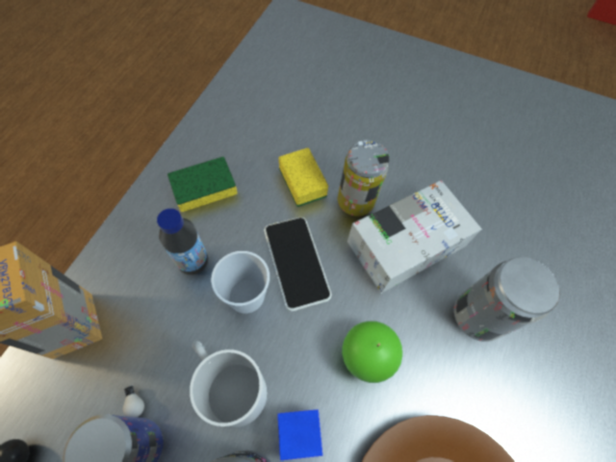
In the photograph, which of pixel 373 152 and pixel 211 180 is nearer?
pixel 373 152

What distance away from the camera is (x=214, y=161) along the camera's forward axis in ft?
2.204

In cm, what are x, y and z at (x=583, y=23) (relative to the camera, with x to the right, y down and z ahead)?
(154.6, -116.3, 224.0)

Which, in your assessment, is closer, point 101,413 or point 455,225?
point 101,413

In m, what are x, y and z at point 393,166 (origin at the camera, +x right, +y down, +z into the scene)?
(0.153, -0.117, 0.719)

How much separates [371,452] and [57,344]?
0.420 m

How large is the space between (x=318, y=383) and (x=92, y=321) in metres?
0.322

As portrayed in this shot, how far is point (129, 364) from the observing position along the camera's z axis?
1.801 ft

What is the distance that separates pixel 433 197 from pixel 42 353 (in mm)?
585

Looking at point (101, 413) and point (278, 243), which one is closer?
point (101, 413)

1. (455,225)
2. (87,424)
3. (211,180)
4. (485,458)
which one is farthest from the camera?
(211,180)

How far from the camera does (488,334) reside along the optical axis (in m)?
0.544

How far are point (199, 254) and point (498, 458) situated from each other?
18.63 inches

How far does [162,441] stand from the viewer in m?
0.501

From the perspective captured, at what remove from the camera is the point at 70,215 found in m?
1.569

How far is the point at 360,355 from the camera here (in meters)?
0.501

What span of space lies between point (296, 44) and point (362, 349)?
65.6 centimetres

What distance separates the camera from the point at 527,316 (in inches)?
18.29

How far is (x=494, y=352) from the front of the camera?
576 mm

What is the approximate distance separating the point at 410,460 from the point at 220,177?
1.611 feet

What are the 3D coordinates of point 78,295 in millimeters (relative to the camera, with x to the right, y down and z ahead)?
(-309, 86, 538)

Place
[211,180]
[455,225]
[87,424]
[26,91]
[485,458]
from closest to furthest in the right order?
[87,424], [485,458], [455,225], [211,180], [26,91]

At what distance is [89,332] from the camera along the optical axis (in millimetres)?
527
